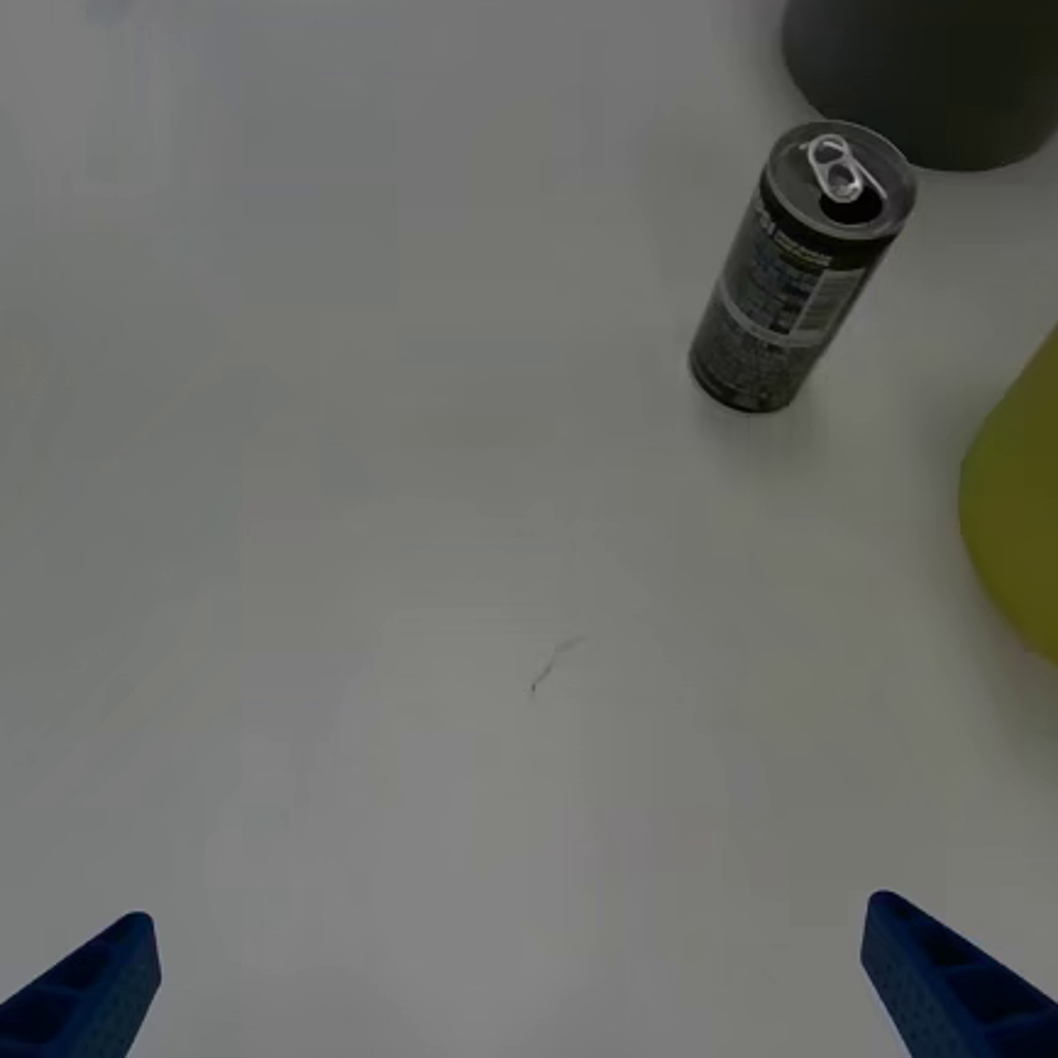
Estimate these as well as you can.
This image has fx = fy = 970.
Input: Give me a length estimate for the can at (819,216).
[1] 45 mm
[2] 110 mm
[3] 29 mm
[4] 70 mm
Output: 2
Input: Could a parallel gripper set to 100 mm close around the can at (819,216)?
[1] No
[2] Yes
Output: 2
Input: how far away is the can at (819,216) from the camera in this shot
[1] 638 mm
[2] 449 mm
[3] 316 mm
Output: 3
